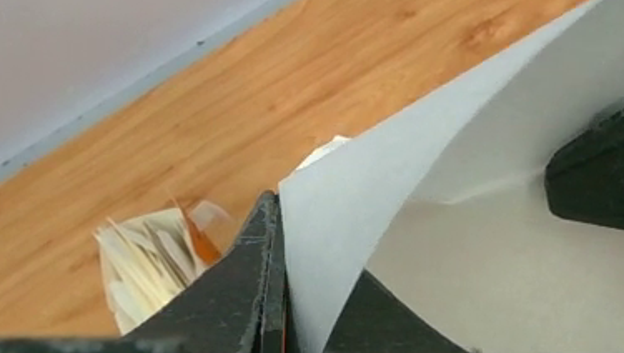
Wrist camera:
Question: The point at <341, 198> — depth?
Answer: 11.0 cm

Question: What's the z-distance of the point at <158, 64> from the camera?
Answer: 70.2 cm

Question: Report the depth value at the point at <203, 267>.
Answer: 46.2 cm

